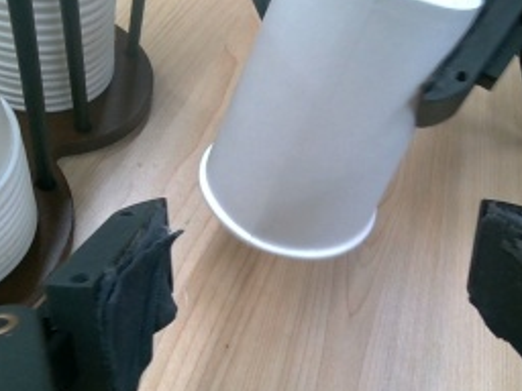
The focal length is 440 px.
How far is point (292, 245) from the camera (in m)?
0.163
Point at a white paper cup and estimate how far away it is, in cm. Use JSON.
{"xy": [357, 37], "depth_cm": 11.6}
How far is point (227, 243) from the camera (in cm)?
22.5
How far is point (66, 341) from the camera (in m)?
0.067
